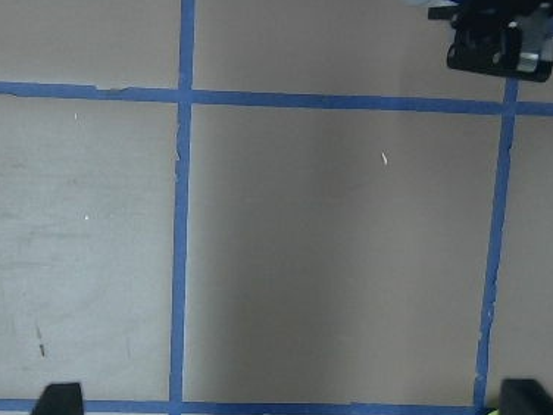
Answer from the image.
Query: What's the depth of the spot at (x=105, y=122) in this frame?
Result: Approximately 48.6 cm.
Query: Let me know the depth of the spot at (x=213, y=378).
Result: The spot at (x=213, y=378) sits about 52.1 cm away.
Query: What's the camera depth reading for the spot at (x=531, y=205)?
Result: Maybe 52.6 cm.
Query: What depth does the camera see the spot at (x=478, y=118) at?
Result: About 51.3 cm.
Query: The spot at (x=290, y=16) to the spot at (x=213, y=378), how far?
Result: Estimated: 27.3 cm.
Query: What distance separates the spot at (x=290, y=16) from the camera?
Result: I'd estimate 48.9 cm.
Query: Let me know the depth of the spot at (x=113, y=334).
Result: It's 50.8 cm away.
